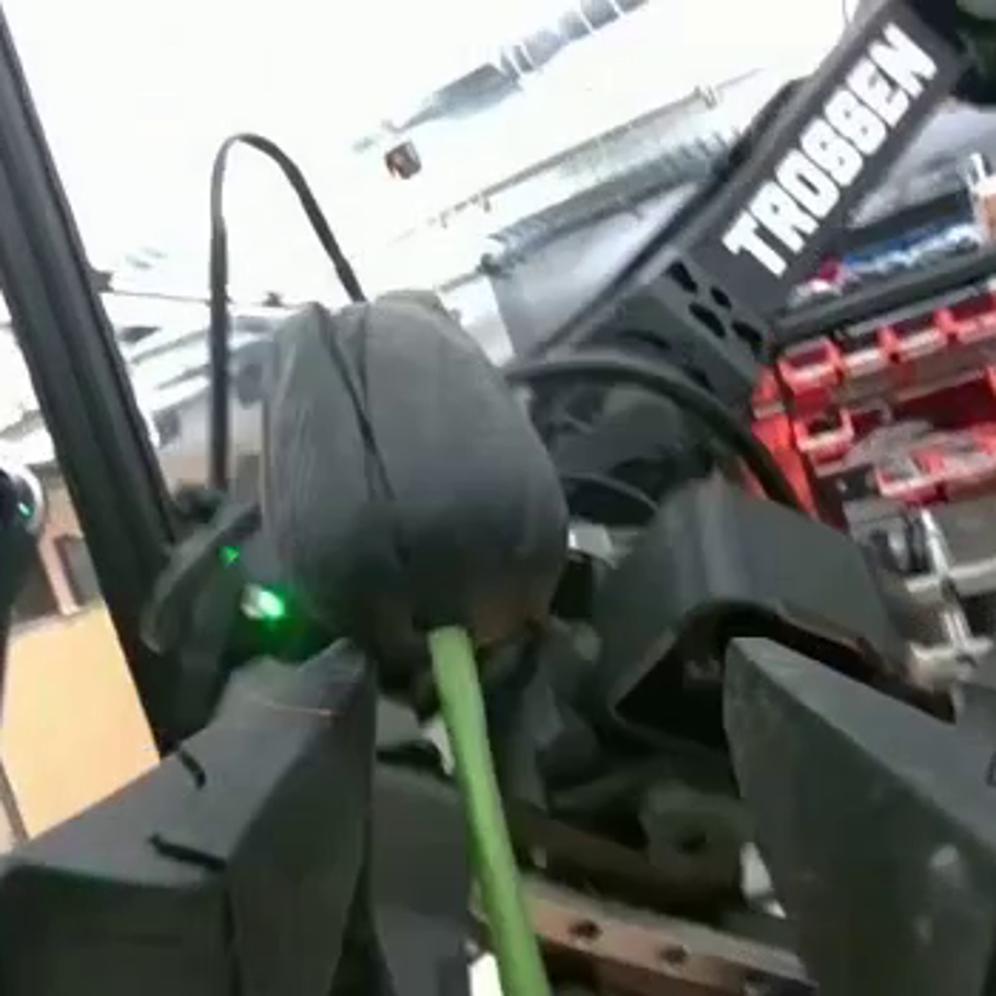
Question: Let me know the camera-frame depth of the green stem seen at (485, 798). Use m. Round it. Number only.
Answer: 0.10

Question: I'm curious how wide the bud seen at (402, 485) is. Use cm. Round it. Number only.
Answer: 4

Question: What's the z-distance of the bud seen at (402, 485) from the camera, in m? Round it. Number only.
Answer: 0.11

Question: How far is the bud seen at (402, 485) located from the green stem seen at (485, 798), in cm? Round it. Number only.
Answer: 4

